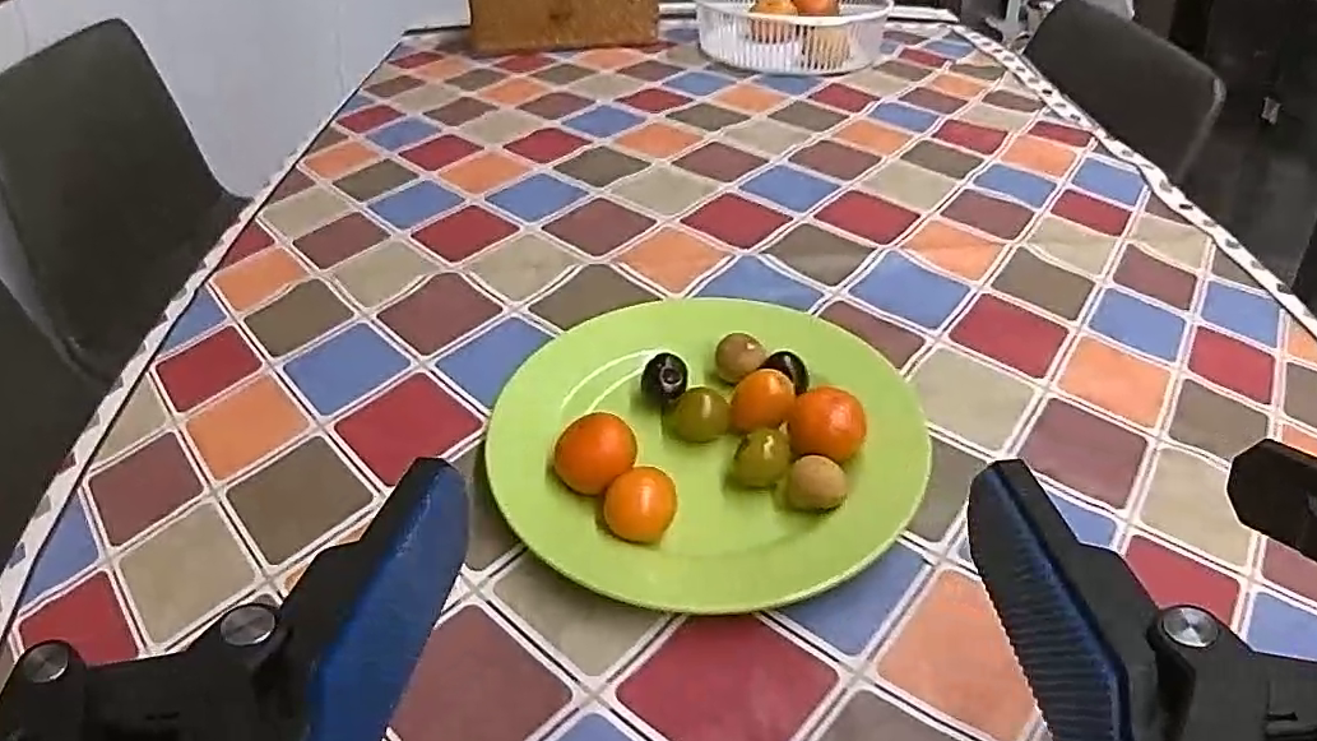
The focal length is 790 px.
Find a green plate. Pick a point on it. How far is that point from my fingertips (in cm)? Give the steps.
Where the fingertips would meet: at (716, 466), depth ≈ 13.1 cm
Green plate: at (737, 550), depth ≈ 33.6 cm
Forward = object depth − fingertip depth = 33.6 − 13.1 = 20.5 cm
Right of the fingertips ≈ 0.9 cm
Down from the fingertips ≈ 9.4 cm
Straight-line distance = √(forward² + right² + down²) = √(20.5² + 0.9² + 9.4²) = 22.6 cm
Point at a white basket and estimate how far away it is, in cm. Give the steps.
Position in the image: (737, 37)
Edges: (698, 19), (883, 29)
Span in pixels = √((883 − 698)² + (29 − 19)²) = 185 px
Physical span ≈ 23.0 cm
Distance from the camera = focal length × physical span ÷ span in pixels = 790 × 23.0 ÷ 185 = 98.2 cm
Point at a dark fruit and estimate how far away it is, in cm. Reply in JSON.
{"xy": [666, 376], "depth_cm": 40.8}
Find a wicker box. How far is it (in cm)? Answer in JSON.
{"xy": [582, 3], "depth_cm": 97.5}
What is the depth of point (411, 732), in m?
0.253
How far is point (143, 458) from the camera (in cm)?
36.2
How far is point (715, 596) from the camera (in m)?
0.300
